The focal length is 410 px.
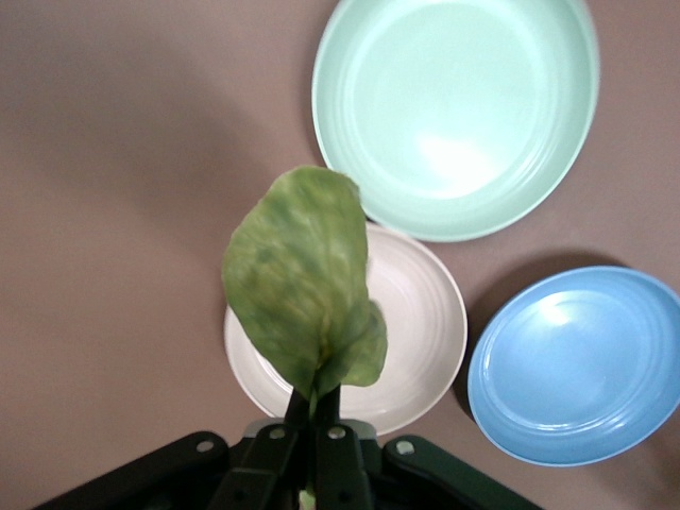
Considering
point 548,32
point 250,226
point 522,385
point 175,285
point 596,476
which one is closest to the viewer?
point 250,226

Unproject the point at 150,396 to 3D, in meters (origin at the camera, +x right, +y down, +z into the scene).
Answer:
(-0.176, 0.125, 0.373)

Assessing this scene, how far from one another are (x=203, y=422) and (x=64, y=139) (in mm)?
266

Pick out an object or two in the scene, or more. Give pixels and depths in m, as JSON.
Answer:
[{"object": "green lettuce leaf", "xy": [303, 288], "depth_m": 0.129}]

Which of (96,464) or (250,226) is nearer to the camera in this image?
(250,226)

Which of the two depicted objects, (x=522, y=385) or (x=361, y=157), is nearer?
(x=361, y=157)

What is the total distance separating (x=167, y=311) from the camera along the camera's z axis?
350 mm

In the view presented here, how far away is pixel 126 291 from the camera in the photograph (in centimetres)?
34.3

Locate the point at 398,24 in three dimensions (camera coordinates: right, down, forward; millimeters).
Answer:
(38, -162, 283)

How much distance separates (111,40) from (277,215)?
260 mm

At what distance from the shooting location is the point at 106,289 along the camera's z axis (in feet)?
1.12

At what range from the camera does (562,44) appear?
11.16 inches

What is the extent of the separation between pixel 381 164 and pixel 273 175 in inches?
3.31

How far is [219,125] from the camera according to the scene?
1.009 feet

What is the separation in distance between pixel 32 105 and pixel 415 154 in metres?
0.28

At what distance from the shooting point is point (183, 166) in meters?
0.32

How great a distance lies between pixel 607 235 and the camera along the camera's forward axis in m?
0.34

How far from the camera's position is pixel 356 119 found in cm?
30.0
